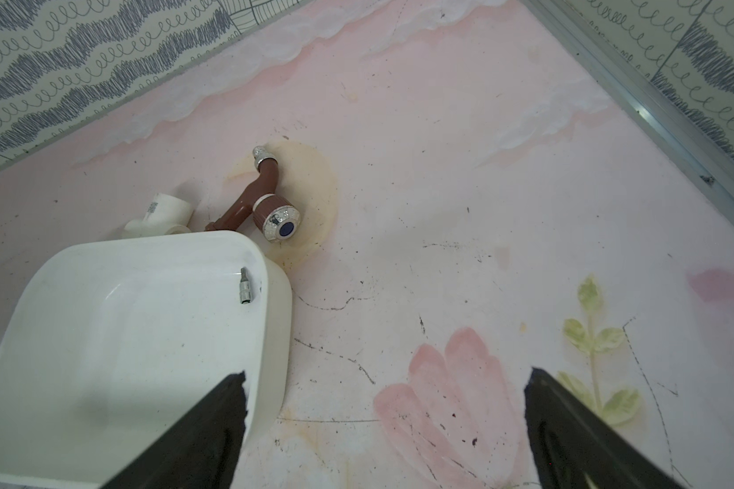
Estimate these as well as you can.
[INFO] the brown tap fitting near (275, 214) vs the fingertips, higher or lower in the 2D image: higher
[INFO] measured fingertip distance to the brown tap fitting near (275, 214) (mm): 208
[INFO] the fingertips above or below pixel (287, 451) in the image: above
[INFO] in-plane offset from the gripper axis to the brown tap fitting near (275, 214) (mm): 99 left; 30 down
